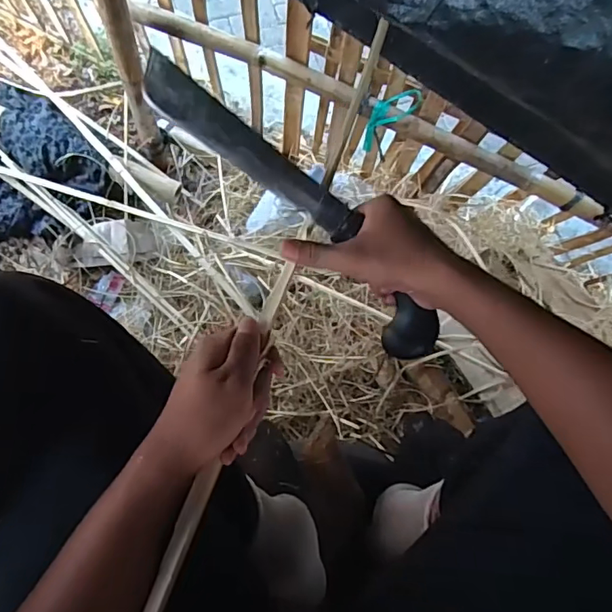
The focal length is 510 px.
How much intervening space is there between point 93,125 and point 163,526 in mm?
1206

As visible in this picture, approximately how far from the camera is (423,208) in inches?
41.77

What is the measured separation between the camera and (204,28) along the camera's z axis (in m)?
0.901

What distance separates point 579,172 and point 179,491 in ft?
1.917

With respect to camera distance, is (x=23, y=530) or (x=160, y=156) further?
(x=160, y=156)

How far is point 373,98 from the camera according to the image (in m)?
0.876

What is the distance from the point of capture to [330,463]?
0.748 m

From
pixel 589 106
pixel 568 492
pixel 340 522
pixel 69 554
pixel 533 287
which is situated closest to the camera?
pixel 69 554

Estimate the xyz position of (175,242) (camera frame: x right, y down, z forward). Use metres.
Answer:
(-0.320, -0.158, 1.223)

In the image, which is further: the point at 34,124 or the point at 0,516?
the point at 34,124

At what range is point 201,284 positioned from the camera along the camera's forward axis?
1.181 metres

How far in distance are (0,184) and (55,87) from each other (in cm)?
32.9

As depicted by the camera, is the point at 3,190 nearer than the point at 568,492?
No

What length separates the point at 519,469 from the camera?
47.7cm

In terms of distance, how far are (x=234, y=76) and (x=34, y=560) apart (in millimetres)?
1377

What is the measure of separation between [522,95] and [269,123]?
970 millimetres

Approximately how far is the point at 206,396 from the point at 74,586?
147 mm

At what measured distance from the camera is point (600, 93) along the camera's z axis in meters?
0.463

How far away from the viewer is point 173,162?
1.366 meters

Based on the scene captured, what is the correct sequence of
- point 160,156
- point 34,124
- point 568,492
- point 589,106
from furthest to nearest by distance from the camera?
point 160,156, point 34,124, point 589,106, point 568,492

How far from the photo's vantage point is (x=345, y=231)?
0.454 meters

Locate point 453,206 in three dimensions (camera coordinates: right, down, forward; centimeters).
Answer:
(32.7, -22.5, 115.1)

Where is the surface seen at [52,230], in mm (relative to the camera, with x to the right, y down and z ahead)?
(-626, -186, 1209)
